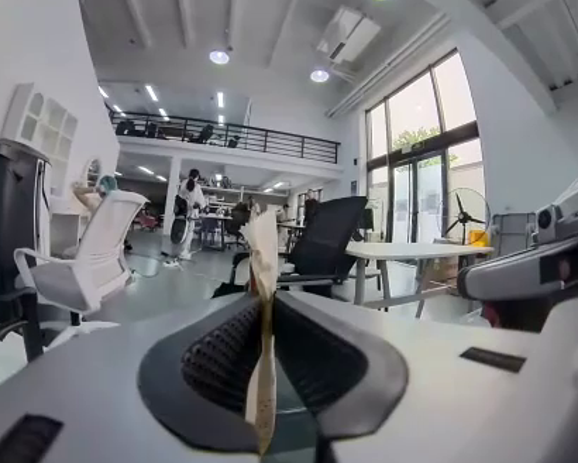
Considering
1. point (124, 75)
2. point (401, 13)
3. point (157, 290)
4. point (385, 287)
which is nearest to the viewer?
point (385, 287)

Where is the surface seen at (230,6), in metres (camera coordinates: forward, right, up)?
(3.279, -1.336, 5.430)

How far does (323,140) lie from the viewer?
6.41m

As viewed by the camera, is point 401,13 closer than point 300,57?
Yes

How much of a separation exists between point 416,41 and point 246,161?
5161mm

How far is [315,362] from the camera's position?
0.09 m

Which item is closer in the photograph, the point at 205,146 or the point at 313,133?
the point at 205,146

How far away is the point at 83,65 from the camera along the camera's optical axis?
1.55 m

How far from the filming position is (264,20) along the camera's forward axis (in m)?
3.79

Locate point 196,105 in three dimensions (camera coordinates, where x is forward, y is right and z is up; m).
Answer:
(6.251, -3.285, 4.429)

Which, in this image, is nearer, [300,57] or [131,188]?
[300,57]

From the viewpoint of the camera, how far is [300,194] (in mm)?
7308

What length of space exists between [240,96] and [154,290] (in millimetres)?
6307

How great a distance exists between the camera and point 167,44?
166.88 inches

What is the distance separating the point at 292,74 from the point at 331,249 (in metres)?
6.97

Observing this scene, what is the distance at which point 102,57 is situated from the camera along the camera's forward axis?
3.73 metres

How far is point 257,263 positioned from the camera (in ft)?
0.36

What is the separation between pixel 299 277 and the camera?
2.426 ft

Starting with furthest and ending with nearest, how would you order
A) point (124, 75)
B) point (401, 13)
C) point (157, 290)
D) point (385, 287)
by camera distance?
point (124, 75), point (401, 13), point (157, 290), point (385, 287)

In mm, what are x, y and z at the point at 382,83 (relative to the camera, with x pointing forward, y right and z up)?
(4469, 2540, 3676)

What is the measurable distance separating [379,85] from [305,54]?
235.3cm

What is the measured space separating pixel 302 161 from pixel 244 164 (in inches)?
70.04

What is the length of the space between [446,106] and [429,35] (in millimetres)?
1452
